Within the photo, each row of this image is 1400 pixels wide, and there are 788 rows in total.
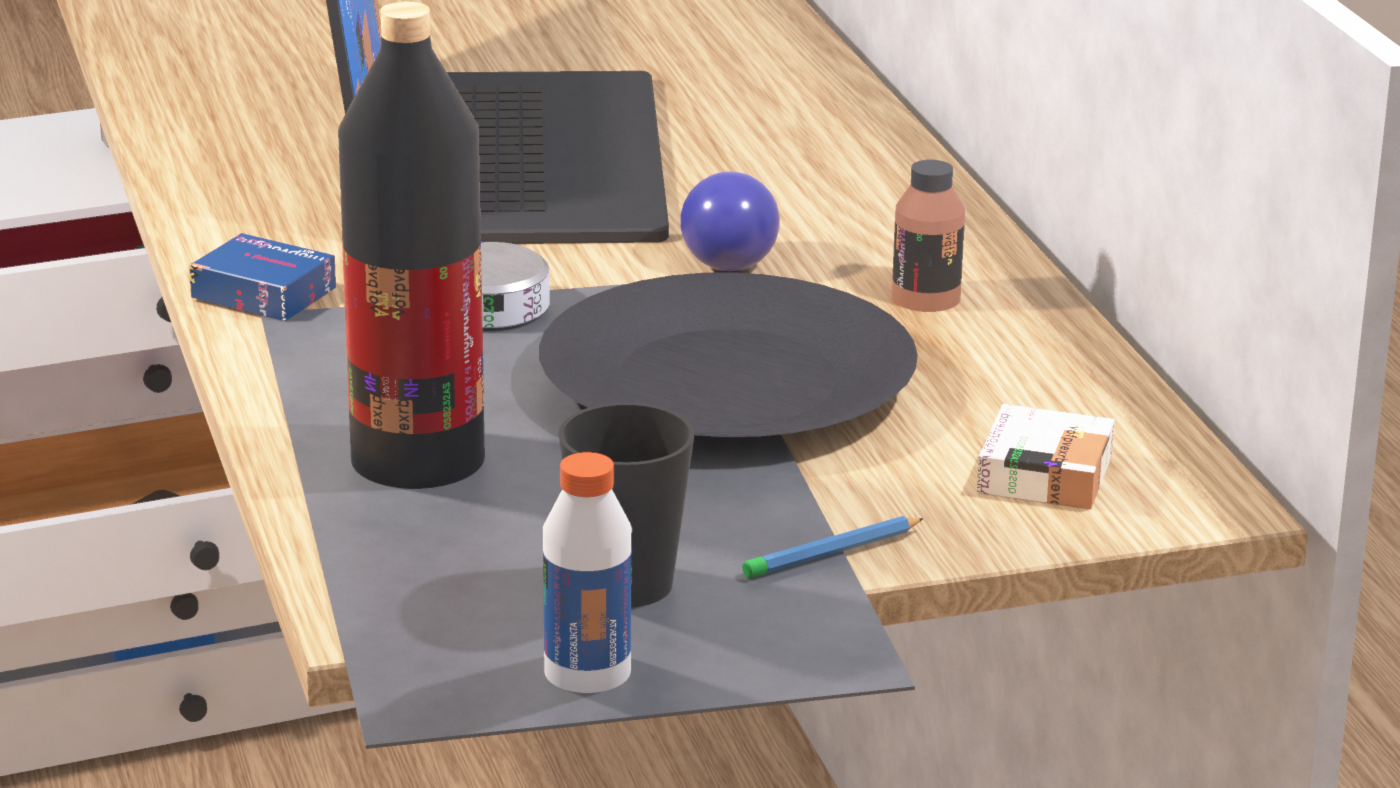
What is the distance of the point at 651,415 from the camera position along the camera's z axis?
2.027 metres

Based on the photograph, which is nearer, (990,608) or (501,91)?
(990,608)

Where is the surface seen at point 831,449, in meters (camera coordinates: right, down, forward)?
(0.087, 0.037, 2.210)

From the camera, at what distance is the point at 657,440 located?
2030mm

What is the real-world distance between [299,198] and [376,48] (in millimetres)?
179

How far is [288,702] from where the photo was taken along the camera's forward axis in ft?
10.886

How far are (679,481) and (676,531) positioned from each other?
3.8 cm

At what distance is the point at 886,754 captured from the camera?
10.126ft

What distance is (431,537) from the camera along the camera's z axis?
209.0 cm

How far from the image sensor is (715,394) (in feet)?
7.437

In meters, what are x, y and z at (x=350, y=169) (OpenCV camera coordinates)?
(-0.217, -0.140, 2.066)

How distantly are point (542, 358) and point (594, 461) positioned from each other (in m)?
0.385

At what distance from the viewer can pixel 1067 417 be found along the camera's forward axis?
2194 mm

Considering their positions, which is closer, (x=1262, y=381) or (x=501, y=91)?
(x=1262, y=381)

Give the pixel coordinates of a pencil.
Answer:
[828, 546]

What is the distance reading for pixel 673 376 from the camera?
7.516 feet

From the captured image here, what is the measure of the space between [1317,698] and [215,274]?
0.831m

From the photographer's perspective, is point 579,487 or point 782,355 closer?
point 579,487
